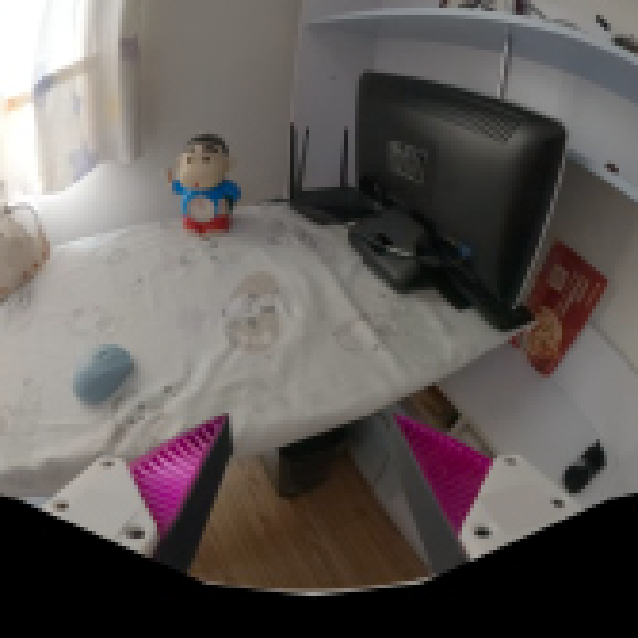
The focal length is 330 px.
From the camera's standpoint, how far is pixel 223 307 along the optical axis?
1.746 ft

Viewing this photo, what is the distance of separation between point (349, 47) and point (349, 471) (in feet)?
4.850

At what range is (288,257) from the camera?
66.1 centimetres

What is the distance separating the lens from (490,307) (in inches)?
22.74

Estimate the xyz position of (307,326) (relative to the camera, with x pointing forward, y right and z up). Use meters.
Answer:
(0.523, -0.018, -0.012)

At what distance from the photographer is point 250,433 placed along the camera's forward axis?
0.380m

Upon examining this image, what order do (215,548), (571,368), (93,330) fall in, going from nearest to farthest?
(93,330)
(571,368)
(215,548)

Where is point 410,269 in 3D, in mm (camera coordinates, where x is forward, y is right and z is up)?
(582, 165, 88)

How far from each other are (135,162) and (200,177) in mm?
386

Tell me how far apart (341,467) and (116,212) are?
46.94 inches

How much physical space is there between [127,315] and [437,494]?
53.3 centimetres

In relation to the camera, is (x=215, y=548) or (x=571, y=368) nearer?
(x=571, y=368)

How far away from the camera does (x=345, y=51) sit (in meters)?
0.774

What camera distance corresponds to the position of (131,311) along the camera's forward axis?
49.5 cm

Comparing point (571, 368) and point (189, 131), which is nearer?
point (571, 368)

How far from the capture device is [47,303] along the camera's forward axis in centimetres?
46.7

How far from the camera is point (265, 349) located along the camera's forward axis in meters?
0.477

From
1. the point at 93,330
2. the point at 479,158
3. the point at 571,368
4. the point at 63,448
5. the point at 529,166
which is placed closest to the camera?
the point at 63,448

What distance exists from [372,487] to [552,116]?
127.0cm

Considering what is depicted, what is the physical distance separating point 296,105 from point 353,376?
820mm

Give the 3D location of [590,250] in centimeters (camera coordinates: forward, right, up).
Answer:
(52.6, 58.6, 13.2)

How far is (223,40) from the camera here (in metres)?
0.647

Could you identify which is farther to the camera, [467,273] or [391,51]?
[391,51]
